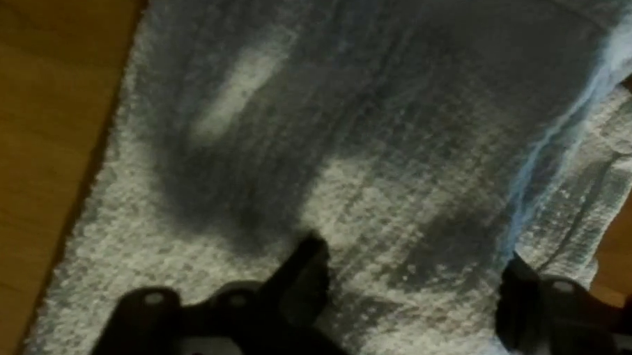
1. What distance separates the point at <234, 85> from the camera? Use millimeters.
150 mm
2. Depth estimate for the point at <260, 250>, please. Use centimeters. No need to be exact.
15 cm
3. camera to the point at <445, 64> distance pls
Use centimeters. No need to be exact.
15 cm
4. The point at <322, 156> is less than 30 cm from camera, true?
yep
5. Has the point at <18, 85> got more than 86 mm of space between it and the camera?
yep
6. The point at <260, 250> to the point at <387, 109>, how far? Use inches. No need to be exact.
2 in
